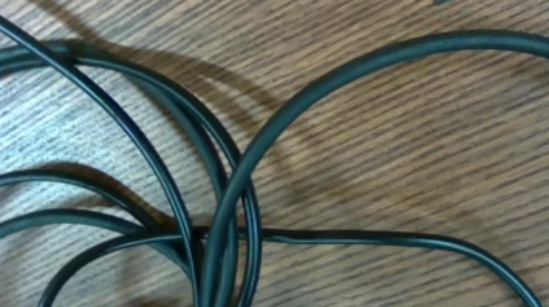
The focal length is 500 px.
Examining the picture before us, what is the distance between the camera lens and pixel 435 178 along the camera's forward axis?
0.124 metres

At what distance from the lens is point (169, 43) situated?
134 millimetres

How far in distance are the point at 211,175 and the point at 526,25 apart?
0.083 metres

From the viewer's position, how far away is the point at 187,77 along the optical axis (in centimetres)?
13.4

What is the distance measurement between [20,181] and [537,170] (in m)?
0.140

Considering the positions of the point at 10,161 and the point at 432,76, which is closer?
the point at 432,76

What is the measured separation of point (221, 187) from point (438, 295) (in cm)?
6.3

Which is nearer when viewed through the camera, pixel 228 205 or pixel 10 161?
pixel 228 205

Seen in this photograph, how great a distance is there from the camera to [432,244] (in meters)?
0.124

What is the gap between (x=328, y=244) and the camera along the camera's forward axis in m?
0.131

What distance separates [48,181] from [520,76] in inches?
5.07

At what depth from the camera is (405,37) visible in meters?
0.121

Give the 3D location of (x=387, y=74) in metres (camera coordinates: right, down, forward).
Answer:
(0.028, -0.019, 0.123)

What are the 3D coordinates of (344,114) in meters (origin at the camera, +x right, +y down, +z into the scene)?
(0.018, -0.010, 0.127)

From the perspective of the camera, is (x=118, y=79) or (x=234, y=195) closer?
(x=234, y=195)

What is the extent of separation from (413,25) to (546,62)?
0.103ft

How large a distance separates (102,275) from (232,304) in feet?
0.145

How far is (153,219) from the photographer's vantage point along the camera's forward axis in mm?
142

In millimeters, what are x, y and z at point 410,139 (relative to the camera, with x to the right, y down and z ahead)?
(34, -3, 124)

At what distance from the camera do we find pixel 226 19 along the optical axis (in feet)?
0.424

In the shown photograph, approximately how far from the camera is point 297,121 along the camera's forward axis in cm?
12.9
